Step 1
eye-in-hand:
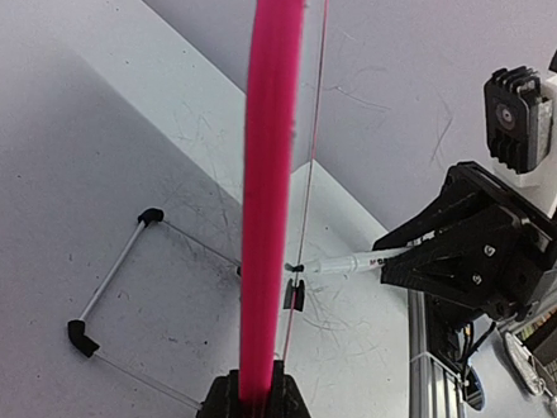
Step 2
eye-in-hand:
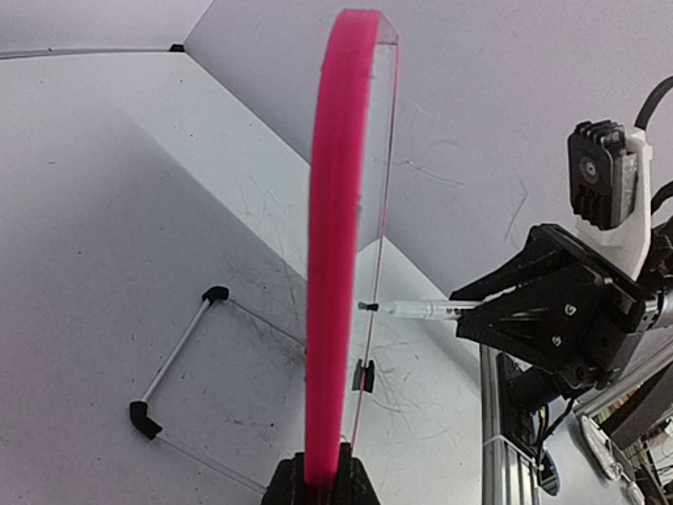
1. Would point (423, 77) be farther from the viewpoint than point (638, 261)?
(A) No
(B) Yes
B
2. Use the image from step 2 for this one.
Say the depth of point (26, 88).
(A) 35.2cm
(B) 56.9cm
A
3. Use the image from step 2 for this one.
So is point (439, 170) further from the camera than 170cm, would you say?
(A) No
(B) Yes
A
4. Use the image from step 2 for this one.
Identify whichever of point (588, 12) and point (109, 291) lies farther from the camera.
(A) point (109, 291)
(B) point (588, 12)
B
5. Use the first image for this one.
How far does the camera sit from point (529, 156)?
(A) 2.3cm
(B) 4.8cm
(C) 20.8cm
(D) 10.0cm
C
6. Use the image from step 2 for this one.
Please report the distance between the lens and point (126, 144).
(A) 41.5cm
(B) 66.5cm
A
